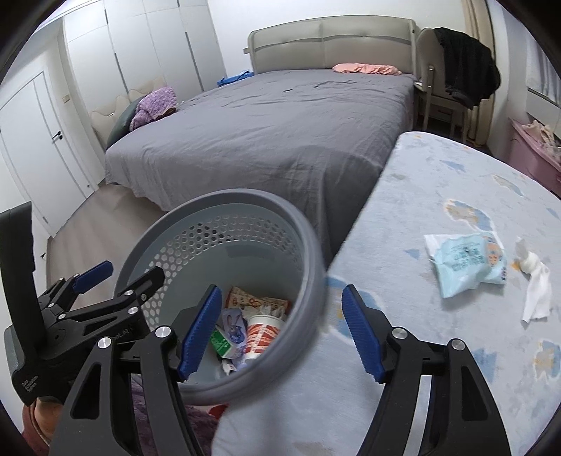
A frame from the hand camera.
- pixel of the pale blue crinkled plastic wrapper: (466, 263)
- closest between the spot at pixel (358, 310) and the mattress near (362, 245): the spot at pixel (358, 310)
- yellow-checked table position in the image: yellow-checked table not found
- the spot at pixel (325, 330) camera distance: 0.165 m
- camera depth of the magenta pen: can't see any magenta pen
